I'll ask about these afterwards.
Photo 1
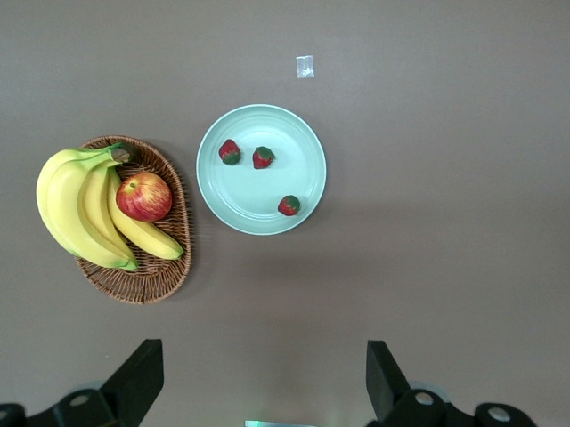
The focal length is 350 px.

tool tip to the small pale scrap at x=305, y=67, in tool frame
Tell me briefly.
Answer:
35mm right, 252mm up and 364mm forward in the hand's frame.
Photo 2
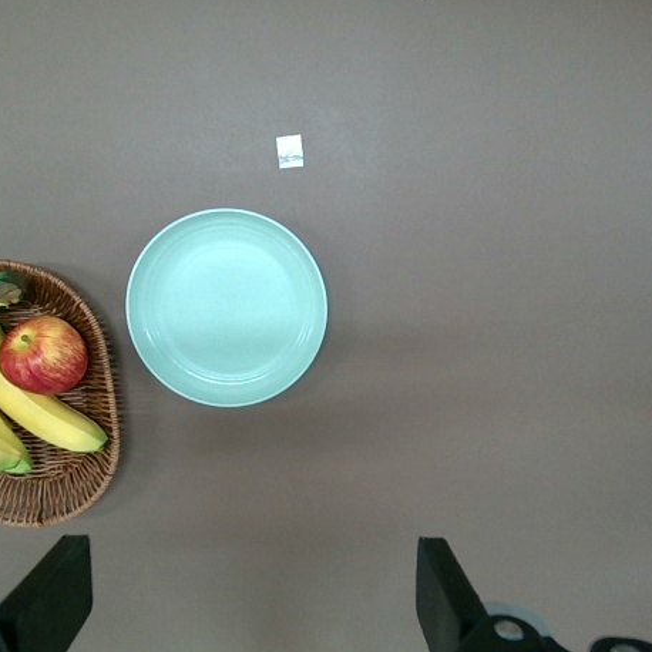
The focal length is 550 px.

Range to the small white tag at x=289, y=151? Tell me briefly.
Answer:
I'd say 539mm.
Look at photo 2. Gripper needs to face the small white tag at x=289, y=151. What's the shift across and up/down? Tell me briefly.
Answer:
About 9mm right and 213mm up.
